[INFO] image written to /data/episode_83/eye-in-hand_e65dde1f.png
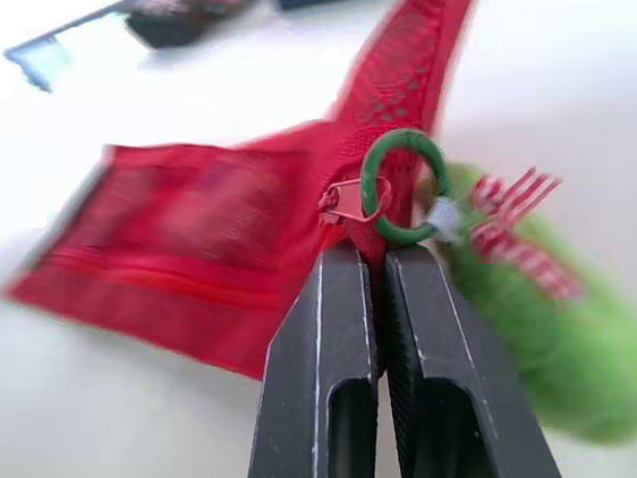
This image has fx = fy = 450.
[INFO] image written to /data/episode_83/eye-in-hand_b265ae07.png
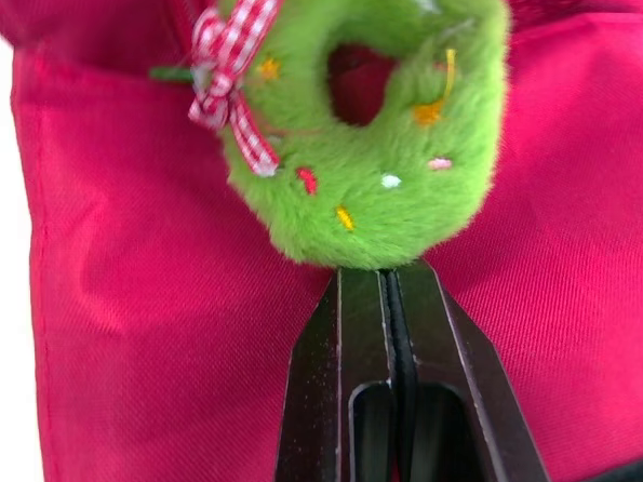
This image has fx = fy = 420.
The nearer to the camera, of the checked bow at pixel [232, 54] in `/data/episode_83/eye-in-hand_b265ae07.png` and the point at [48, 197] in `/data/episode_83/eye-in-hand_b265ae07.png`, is the checked bow at pixel [232, 54] in `/data/episode_83/eye-in-hand_b265ae07.png`.
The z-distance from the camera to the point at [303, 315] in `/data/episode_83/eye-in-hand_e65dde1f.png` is 69 mm.
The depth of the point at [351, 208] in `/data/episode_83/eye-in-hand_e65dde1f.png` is 87 mm.
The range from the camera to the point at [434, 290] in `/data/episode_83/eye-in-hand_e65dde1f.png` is 71 mm.
